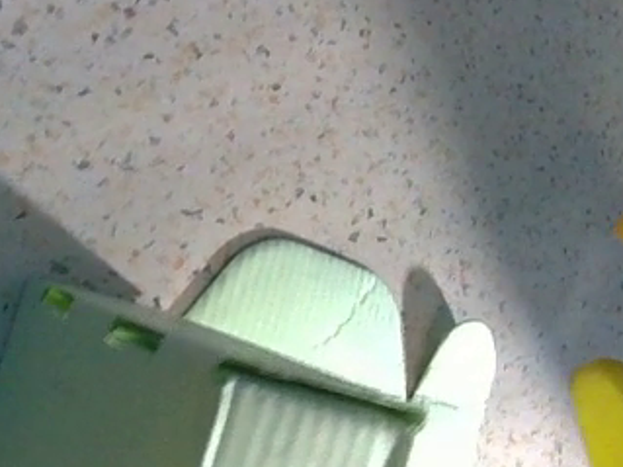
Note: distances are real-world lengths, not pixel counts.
pixel (475, 106) to pixel (450, 36) dist:
27 mm
distant one of pixel (600, 22), pixel (450, 36):
pixel (600, 22)
closest to lens, pixel (434, 137) or pixel (288, 229):
pixel (288, 229)
viewer distance to pixel (432, 307):
271 mm
depth reading for pixel (475, 106):
277 mm
